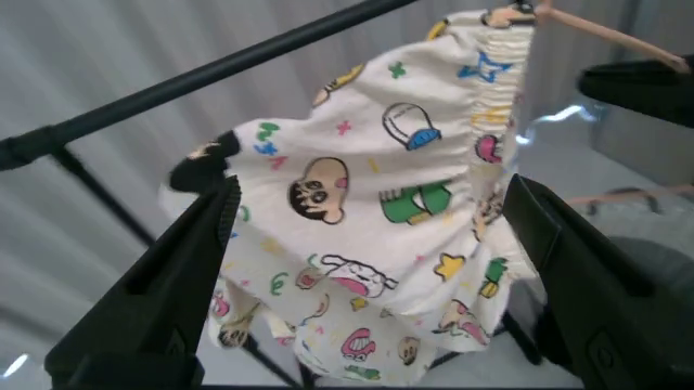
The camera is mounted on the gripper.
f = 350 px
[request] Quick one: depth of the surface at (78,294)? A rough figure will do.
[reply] 134 centimeters
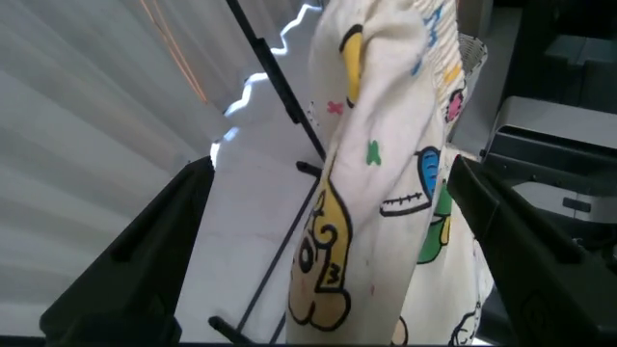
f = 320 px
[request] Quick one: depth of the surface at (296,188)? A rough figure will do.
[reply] 139 centimeters
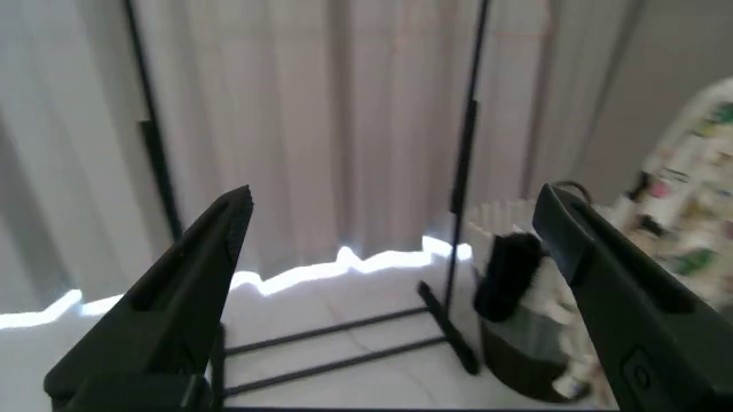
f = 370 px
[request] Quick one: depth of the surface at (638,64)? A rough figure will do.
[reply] 144 centimeters
